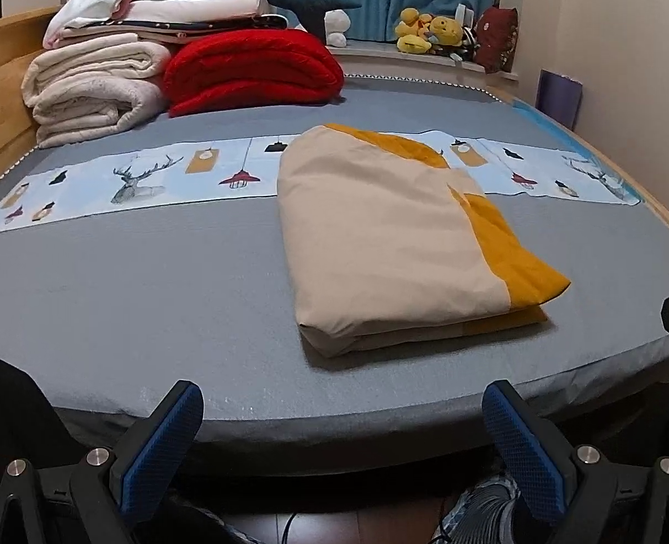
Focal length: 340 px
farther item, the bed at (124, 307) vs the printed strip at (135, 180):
The printed strip.
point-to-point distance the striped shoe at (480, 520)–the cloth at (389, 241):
16.3 in.
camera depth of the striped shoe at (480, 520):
14.0 in.
